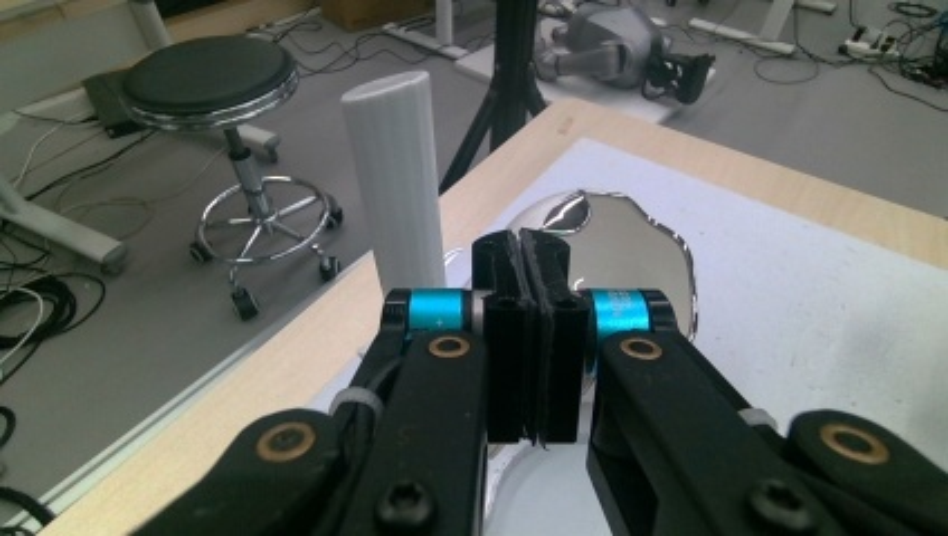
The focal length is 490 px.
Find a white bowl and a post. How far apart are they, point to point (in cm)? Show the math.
White bowl: at (542, 496), depth ≈ 28.9 cm
Post: at (394, 177), depth ≈ 11.5 cm
Gap across the image ≈ 16.9 cm
Depth gap = 28.9 − 11.5 = 17.4 cm
Distance = √(gap across the image² + depth gap²) = √(16.9² + 17.4²) = 24.3 cm
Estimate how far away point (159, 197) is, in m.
1.443
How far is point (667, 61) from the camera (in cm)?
174.5
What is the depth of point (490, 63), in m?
2.023
